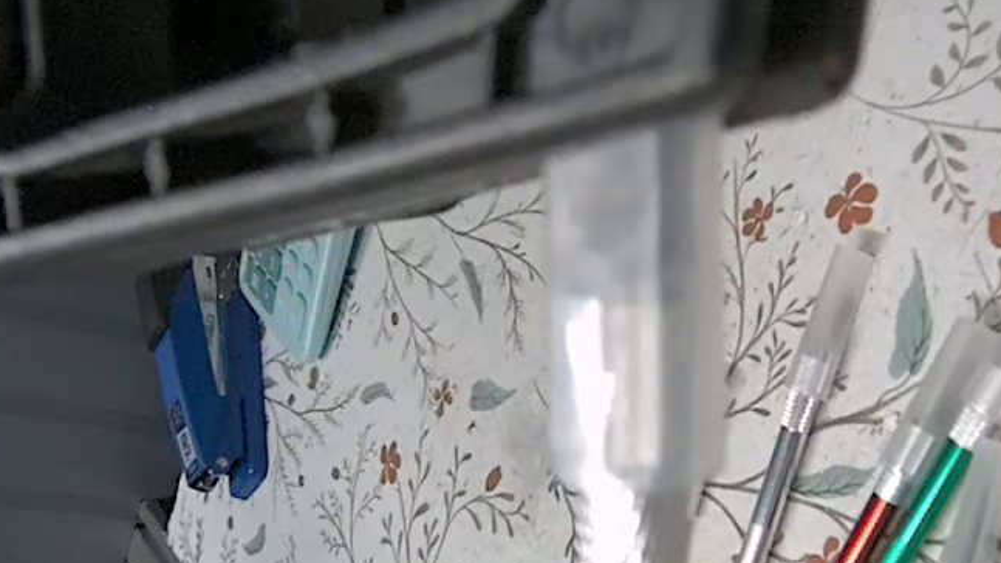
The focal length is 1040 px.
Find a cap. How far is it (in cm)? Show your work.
Location: (839, 300)
Edges: (793, 428), (862, 233)
Apparent size = √((862 - 793)² + (428 - 233)²) = 207 px
True size ≈ 5.4 cm
Distance from the camera = focal length × true size / apparent size = 1040 × 5.4 / 207 = 27.1 cm
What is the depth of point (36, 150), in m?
0.08
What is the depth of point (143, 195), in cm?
8.0
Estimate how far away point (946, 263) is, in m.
0.27
